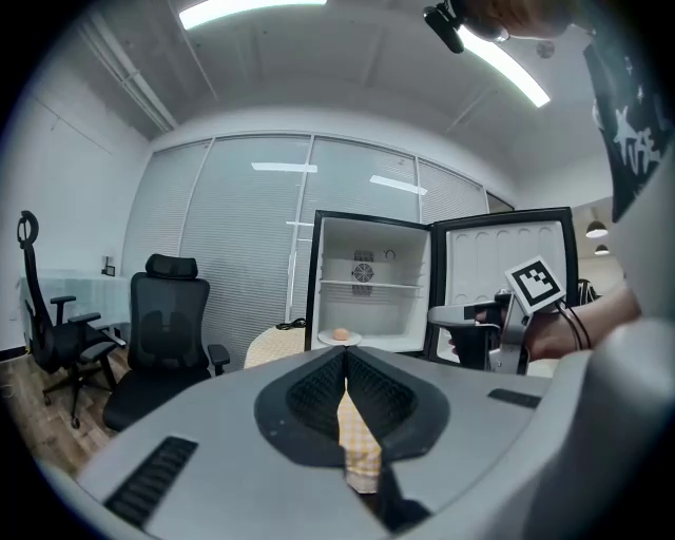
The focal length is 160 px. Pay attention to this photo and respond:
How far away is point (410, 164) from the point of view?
1.44 metres

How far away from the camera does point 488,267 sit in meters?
0.35

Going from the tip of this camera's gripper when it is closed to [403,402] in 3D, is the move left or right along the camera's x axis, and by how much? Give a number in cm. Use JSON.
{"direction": "right", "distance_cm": 2.0}

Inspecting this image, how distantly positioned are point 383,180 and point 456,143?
1.52 m

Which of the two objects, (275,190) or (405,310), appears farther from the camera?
(275,190)

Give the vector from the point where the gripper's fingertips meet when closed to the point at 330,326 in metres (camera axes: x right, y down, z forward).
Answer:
(-0.049, 0.194, 0.552)

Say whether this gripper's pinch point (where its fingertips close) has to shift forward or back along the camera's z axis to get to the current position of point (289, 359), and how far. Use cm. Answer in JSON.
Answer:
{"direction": "back", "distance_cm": 1.9}

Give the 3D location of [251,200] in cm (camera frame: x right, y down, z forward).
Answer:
(-75.8, -58.4, 120.2)

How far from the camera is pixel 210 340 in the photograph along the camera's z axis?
108.5 cm

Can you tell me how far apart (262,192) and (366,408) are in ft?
5.01

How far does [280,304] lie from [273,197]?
0.89 m

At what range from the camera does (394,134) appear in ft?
4.71

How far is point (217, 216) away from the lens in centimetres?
115.2

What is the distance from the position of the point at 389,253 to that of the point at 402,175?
1.18 metres

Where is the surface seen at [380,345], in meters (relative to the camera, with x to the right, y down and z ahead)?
(0.137, 0.263, 0.509)

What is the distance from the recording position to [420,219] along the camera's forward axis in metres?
1.39

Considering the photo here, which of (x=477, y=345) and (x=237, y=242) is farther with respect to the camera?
(x=237, y=242)

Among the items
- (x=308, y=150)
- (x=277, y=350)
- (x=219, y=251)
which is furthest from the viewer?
(x=308, y=150)

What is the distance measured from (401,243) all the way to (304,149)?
137.1 cm

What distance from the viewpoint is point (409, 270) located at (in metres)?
0.62

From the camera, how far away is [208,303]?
1104mm

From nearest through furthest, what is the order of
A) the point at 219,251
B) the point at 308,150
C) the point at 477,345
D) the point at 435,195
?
1. the point at 477,345
2. the point at 219,251
3. the point at 308,150
4. the point at 435,195

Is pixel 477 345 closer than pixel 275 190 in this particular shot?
Yes

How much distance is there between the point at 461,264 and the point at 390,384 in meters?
0.48

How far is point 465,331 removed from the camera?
0.18 m

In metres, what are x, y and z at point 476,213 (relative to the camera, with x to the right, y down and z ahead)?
(1.649, -0.675, 1.532)

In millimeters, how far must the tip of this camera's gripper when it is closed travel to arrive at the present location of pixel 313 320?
377
